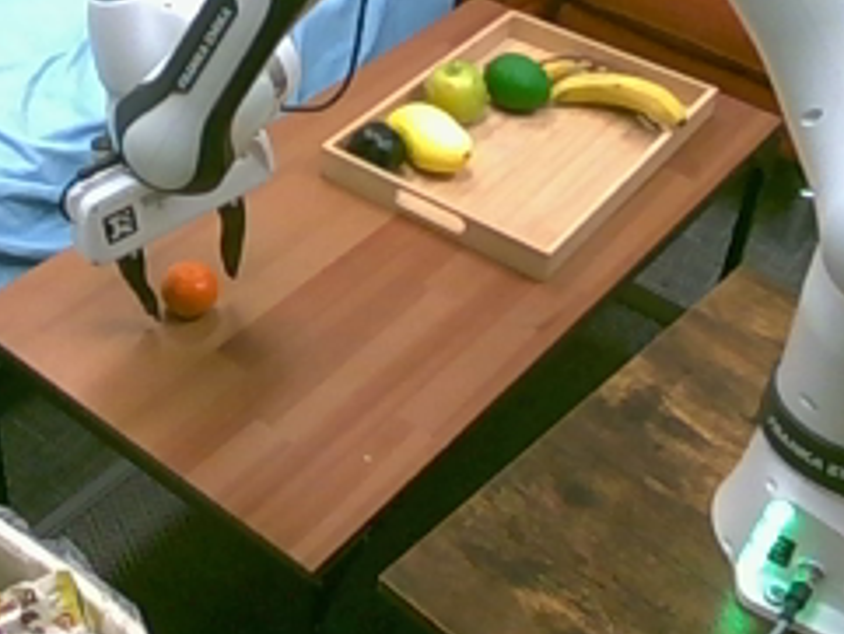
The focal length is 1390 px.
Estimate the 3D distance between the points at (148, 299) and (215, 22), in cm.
38.8
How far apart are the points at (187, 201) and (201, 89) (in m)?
0.26
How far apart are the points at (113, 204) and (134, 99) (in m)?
0.18
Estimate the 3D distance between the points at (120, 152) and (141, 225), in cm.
7.6
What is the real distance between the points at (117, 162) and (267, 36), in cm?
28.1
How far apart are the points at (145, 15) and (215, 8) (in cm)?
14.6
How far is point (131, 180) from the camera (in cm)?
121.1
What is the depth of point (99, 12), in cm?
112.6
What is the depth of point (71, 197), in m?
1.20
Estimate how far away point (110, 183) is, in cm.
120.8
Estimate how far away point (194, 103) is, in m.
1.02
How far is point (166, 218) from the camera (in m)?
1.25
